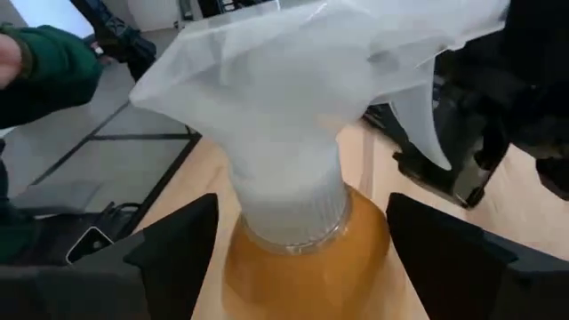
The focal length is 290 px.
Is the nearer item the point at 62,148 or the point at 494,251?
the point at 494,251

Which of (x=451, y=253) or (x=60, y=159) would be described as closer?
(x=451, y=253)

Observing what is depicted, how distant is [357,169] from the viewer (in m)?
0.38

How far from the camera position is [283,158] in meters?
0.08

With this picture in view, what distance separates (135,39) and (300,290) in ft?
2.26

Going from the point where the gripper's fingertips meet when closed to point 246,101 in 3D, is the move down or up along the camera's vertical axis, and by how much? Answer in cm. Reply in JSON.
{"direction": "up", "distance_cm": 3.3}

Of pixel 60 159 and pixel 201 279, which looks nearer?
pixel 201 279

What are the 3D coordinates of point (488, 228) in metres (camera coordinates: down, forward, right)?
(0.066, 0.278, 0.199)

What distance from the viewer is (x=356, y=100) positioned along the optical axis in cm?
8.0

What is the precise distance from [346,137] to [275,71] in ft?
1.23

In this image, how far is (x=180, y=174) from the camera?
44.4 centimetres

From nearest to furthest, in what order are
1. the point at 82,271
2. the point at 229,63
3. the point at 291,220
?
the point at 82,271 → the point at 229,63 → the point at 291,220

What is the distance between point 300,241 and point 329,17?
0.07m

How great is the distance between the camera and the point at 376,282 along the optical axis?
99 millimetres

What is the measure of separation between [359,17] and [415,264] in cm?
7.3

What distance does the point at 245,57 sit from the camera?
0.07 metres

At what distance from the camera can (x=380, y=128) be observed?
0.42 meters

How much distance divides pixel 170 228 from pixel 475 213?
31.5 cm

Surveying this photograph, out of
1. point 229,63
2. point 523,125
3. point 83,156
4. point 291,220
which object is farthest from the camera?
point 83,156

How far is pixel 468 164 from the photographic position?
0.14m

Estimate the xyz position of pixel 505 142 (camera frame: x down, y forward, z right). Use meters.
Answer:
(-0.009, 0.139, 0.108)

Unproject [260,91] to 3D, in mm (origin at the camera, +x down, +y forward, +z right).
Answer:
(-17, 72, -6)

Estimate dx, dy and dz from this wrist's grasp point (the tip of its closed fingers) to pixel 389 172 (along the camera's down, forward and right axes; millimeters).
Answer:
(-5, 253, 123)

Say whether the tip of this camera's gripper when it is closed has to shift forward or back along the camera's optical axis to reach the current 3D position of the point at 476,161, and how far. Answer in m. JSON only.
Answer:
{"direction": "forward", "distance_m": 0.031}

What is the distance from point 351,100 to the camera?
0.260 feet

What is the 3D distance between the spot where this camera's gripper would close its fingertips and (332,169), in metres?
0.03

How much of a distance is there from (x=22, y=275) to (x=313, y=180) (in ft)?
0.21
